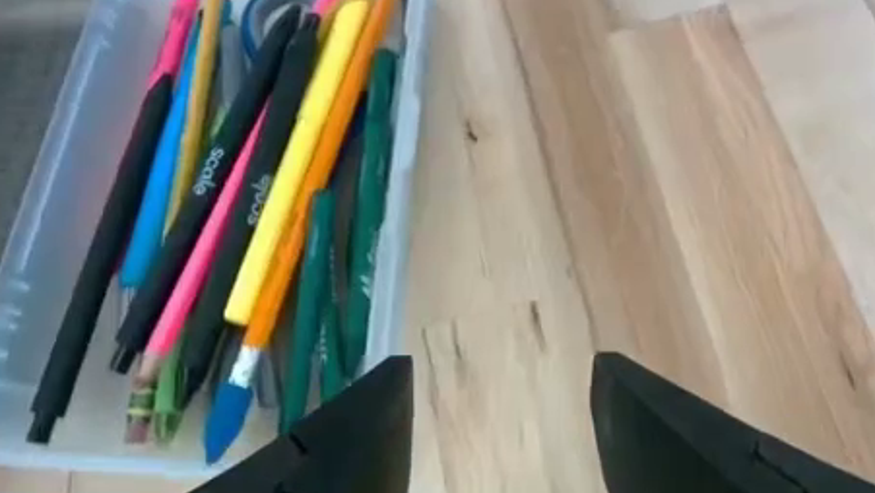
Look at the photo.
(1) Does the end effector have to travel left to line up with the green pen at 377,131?
Solution: yes
(2) Homework: given the wrist camera view, must the robot's hand move up or down to point directly at the green pen at 377,131?
Solution: up
(3) Going 53 mm along the direction the fingers point: short of the green pen at 377,131 still?
Solution: yes
